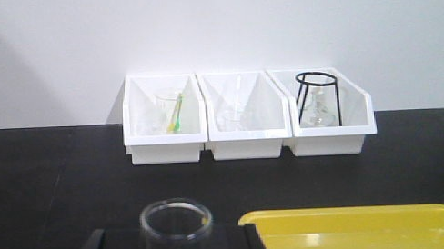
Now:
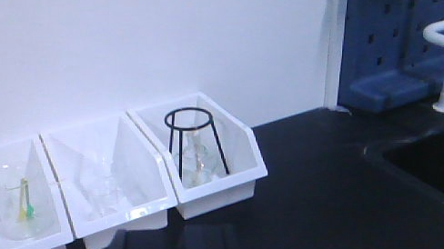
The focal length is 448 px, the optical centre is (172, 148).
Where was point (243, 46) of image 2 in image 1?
[380, 34]
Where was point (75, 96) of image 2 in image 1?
[229, 49]
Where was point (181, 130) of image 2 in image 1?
[308, 85]
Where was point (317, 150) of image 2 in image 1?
[432, 135]
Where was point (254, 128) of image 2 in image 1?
[376, 110]
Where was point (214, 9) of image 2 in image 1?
out of view
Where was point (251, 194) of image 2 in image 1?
[358, 151]
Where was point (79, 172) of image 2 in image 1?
[217, 111]
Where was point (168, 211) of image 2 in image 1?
[282, 147]
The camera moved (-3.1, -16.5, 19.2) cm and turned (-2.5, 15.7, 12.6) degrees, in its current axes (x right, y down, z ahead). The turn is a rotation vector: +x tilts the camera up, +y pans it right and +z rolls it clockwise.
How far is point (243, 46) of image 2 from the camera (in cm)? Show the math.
Same point in image 1: (380, 34)
Lens distortion: small
Without the rotation = (380, 34) rotated by (2.5, -15.7, -12.6) degrees = (218, -5)
Parallax in y = -5 - 46 = -51 px
Pixels from centre = -5 - 148 = -153 px
Depth = (focal length * move down - pixels from centre * move ahead) / parallax = (448 * (-16.5) - (-153) * 19.2) / (-51) = (-7392 - (-2937.6)) / (-51) = -4454.4 / (-51) = 87.3 cm
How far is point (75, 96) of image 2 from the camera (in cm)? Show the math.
Same point in image 1: (229, 49)
Lens distortion: small
Without the rotation = (229, 49) rotated by (2.5, -15.7, -12.6) degrees = (81, 31)
Parallax in y = 31 - 96 = -65 px
Pixels from centre = 31 - 148 = -117 px
Depth = (focal length * move down - pixels from centre * move ahead) / parallax = (448 * (-16.5) - (-117) * 19.2) / (-65) = (-7392 - (-2246.4)) / (-65) = -5145.6 / (-65) = 79.2 cm
